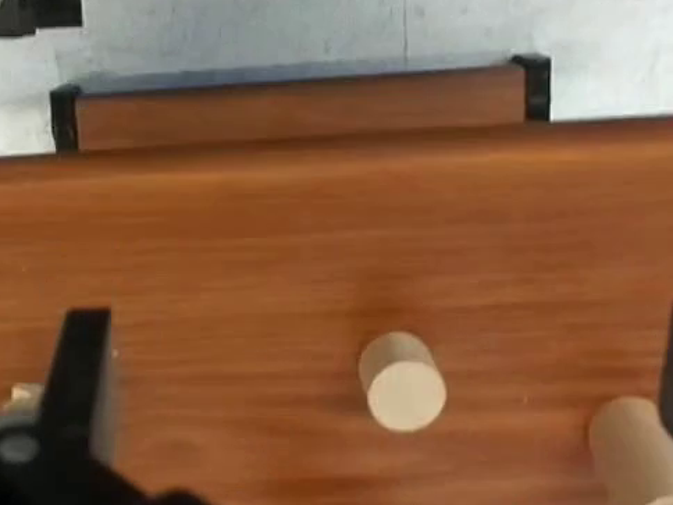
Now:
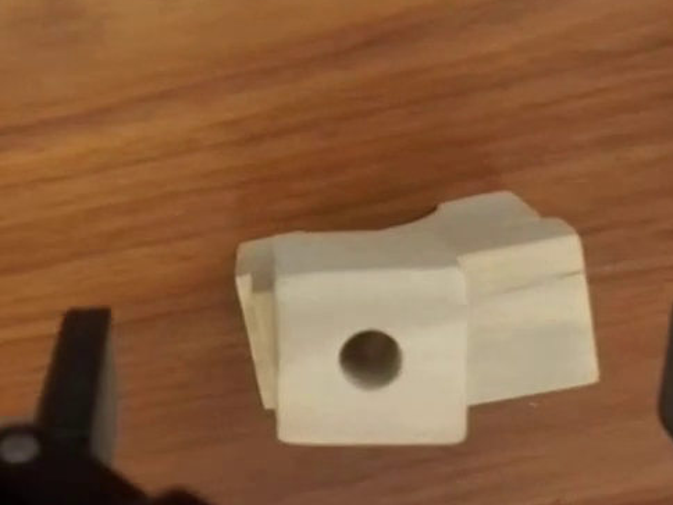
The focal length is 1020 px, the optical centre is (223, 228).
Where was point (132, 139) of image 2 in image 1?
out of view
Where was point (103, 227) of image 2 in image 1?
out of view
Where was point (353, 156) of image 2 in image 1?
out of view
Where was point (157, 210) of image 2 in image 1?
out of view
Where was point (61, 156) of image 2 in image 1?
out of view
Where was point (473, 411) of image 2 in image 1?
out of view
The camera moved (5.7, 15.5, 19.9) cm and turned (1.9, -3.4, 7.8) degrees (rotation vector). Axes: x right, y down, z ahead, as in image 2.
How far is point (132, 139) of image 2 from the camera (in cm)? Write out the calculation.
Match in image 1: out of view, so can't triangulate
Depth ≈ 23.2 cm
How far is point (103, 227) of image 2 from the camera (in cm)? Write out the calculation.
Match in image 1: out of view, so can't triangulate
Depth ≈ 23.7 cm
